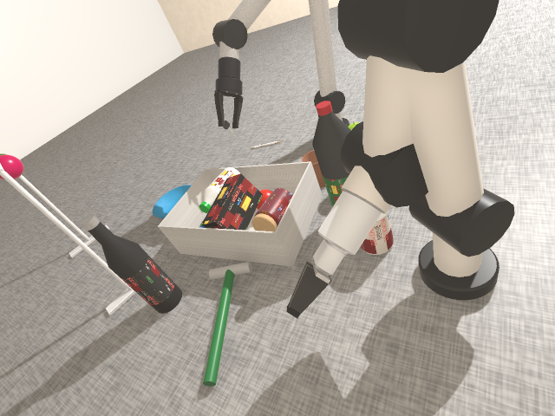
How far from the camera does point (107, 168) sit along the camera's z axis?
1.719 m

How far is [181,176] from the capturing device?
132.2 centimetres

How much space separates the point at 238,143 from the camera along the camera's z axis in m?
1.369

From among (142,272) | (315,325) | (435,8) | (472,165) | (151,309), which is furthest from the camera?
(151,309)

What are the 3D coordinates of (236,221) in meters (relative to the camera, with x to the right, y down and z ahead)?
(-0.106, 0.035, 0.796)

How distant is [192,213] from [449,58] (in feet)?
2.691

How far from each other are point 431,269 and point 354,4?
46.9cm

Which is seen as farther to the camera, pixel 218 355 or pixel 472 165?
pixel 218 355

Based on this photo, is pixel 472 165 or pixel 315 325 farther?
pixel 315 325

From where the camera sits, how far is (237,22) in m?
0.841

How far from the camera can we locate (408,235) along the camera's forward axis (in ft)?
2.279

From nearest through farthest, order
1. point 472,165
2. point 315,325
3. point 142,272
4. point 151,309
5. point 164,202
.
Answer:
point 472,165 → point 315,325 → point 142,272 → point 151,309 → point 164,202

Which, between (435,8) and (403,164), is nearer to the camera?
(435,8)

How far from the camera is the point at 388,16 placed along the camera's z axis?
0.865 feet

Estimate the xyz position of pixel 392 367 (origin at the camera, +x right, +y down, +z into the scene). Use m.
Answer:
(0.191, 0.264, 0.512)

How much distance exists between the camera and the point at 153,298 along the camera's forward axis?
73.5 cm

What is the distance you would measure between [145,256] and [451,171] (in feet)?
2.059

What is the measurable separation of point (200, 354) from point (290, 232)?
325mm

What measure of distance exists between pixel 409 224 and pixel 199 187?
24.87 inches

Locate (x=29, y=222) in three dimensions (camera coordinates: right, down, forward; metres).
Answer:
(-1.236, 0.071, 1.535)

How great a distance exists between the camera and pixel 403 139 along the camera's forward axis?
381 millimetres

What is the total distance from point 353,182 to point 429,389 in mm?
339

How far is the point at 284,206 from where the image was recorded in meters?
0.769
